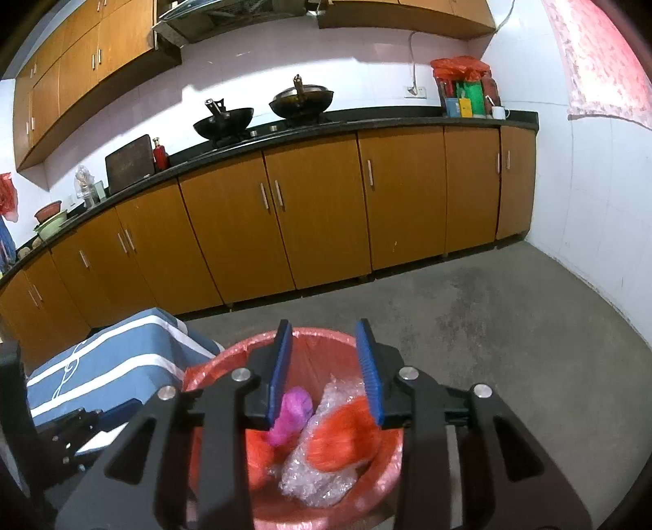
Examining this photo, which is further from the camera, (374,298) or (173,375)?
(374,298)

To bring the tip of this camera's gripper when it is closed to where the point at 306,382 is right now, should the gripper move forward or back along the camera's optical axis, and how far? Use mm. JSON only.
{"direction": "forward", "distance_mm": 249}

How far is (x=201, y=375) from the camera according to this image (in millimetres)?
292

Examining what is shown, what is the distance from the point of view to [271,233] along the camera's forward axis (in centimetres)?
105.5

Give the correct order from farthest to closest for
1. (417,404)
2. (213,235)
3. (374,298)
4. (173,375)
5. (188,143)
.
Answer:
(188,143), (374,298), (213,235), (173,375), (417,404)

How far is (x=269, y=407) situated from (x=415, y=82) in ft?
6.029

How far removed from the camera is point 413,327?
3.116ft

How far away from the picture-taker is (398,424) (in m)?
0.067

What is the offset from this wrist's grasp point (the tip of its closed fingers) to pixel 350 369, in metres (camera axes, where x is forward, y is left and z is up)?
(0.203, -0.036, -0.111)

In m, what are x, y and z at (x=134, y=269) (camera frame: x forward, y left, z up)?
(1.011, 0.971, -0.019)

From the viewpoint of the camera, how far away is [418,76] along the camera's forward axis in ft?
4.040

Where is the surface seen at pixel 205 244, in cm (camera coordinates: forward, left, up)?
(102.4, 52.8, 9.8)

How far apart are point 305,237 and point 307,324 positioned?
1.261ft

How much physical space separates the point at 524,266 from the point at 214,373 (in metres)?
1.523

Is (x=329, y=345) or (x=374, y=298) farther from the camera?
(x=374, y=298)

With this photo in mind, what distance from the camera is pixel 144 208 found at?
2.915 feet

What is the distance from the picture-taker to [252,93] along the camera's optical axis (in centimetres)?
118.8

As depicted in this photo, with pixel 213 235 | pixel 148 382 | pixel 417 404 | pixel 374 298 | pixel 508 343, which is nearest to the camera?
pixel 417 404

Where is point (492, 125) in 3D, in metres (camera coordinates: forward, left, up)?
(0.911, -0.858, 0.715)

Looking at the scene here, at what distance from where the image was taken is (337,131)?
2.888 ft

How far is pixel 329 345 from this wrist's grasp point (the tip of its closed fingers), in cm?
22.0

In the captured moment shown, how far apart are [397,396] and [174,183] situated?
1.105 metres

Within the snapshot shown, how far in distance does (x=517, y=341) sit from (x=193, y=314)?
1576 millimetres

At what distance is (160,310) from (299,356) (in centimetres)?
35.8

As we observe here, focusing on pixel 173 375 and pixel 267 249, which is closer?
pixel 173 375

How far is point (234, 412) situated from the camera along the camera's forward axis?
0.061 metres

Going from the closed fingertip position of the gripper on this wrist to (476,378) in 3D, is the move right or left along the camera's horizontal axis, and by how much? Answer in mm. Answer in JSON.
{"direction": "right", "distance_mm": 515}
